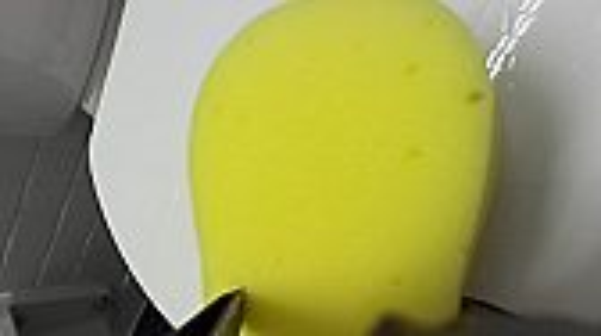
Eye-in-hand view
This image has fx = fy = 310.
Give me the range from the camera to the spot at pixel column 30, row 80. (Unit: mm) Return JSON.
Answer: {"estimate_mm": 336}
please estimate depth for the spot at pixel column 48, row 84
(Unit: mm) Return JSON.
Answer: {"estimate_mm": 350}
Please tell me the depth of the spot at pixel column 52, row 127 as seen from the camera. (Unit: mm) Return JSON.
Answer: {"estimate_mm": 444}
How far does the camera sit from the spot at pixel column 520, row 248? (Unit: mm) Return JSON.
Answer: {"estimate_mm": 118}
